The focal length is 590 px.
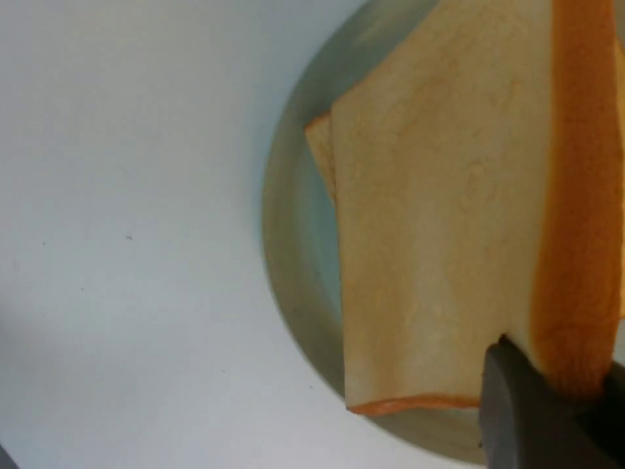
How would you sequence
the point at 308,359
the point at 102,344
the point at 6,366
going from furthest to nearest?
the point at 6,366 > the point at 102,344 > the point at 308,359

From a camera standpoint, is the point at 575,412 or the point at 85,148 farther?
the point at 85,148

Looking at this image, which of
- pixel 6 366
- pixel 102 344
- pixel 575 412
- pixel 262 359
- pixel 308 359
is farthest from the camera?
pixel 6 366

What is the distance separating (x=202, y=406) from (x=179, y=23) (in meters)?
0.193

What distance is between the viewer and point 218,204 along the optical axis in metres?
0.288

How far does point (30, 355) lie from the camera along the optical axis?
333 millimetres

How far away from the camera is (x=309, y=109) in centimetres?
25.7

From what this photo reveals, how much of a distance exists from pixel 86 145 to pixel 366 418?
0.691ft

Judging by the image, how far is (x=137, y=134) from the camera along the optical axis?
312mm

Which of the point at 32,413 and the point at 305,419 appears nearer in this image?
the point at 305,419

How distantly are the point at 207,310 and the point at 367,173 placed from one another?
12.6 cm

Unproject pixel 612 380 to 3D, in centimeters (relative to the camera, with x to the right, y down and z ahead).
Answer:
(4.7, 2.3, 9.3)

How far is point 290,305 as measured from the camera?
251mm

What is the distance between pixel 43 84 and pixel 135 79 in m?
0.068

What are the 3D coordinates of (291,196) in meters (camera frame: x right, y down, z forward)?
(-0.009, -0.017, 0.258)

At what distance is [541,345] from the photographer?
9.1 centimetres

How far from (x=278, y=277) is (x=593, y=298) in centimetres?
17.6

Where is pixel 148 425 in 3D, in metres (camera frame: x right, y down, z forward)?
(-0.083, 0.096, 0.296)

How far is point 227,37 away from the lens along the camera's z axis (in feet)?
0.956

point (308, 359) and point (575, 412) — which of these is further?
point (308, 359)

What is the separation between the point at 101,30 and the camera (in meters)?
0.327

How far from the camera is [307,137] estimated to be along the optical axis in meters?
0.243

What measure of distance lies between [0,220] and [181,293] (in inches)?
5.49
